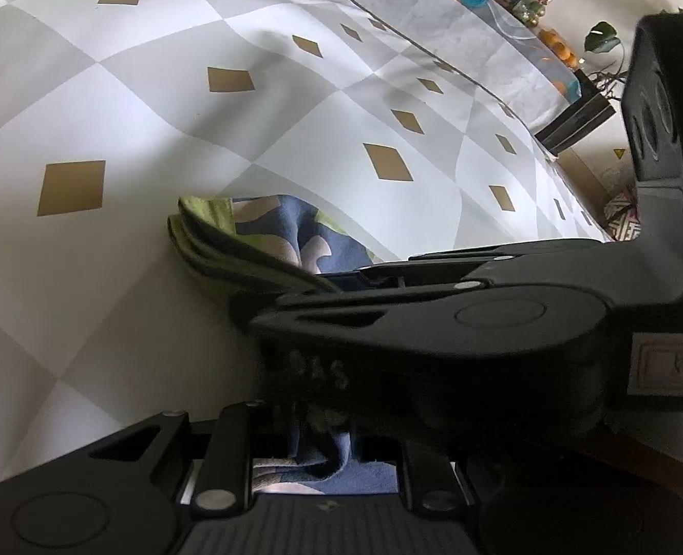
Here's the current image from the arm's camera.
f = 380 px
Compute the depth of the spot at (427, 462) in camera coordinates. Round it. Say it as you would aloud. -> Seven centimetres
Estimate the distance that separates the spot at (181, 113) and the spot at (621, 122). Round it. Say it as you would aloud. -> Two hundred twelve centimetres
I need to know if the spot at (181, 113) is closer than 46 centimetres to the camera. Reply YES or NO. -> YES
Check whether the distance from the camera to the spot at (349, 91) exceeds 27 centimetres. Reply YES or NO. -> YES
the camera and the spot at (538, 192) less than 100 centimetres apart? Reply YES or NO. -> YES
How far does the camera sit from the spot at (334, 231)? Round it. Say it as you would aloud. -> Twenty-four centimetres
